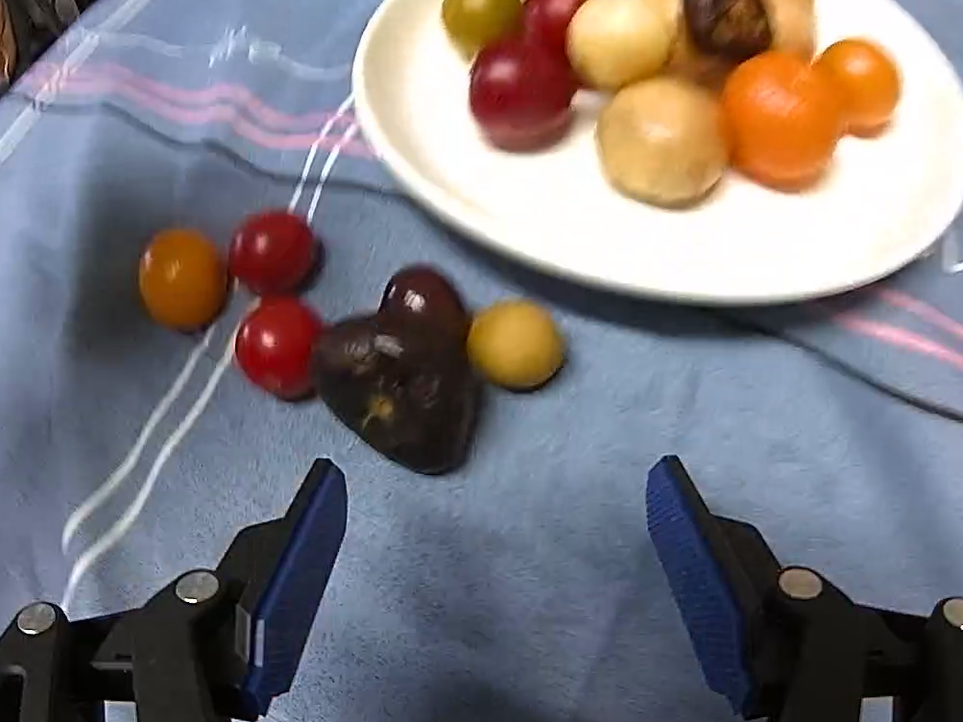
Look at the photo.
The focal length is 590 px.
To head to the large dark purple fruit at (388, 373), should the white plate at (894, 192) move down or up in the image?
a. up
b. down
b

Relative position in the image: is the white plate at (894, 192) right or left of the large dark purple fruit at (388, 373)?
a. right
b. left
a

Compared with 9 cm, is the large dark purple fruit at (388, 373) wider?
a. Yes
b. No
b

